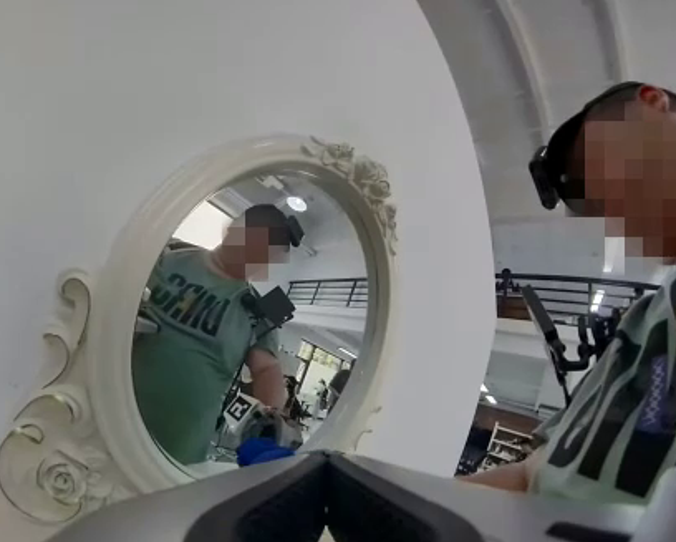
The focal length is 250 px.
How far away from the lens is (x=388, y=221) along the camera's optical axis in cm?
54.8

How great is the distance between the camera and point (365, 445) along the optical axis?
0.51 meters

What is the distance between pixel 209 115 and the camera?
1.013 ft

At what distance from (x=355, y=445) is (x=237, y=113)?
2.203 ft

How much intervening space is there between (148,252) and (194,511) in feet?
0.90

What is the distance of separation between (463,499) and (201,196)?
1.162 ft

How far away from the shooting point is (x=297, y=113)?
0.41m

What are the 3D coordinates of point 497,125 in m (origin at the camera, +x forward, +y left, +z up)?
(4.050, -2.853, 2.767)

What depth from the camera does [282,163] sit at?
38.1 cm

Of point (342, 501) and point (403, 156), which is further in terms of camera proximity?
point (403, 156)

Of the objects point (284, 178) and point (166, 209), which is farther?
point (284, 178)

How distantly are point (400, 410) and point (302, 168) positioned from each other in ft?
2.10

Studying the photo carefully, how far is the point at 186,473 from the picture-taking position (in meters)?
0.24

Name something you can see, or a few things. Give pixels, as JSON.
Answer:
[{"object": "mirror", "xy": [227, 342]}, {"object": "cloth", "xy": [267, 451]}]

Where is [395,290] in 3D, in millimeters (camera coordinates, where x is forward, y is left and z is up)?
(581, -134, -44)

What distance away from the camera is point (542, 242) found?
14.410ft

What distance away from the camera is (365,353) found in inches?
21.93

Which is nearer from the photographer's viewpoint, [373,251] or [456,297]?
[373,251]
